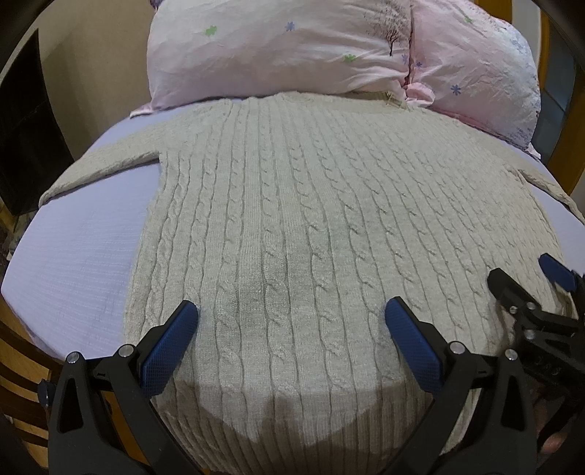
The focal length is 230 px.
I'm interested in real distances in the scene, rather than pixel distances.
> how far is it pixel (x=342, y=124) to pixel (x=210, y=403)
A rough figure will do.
0.29 m
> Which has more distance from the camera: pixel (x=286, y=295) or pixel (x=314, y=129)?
pixel (x=314, y=129)
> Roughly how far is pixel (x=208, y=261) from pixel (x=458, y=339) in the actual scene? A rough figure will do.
0.15 m
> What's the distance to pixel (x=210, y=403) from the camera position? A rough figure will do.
0.08 m
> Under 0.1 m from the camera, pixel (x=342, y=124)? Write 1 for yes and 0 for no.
0
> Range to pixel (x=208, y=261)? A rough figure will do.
0.12 m
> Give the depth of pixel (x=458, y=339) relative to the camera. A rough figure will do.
0.09 m
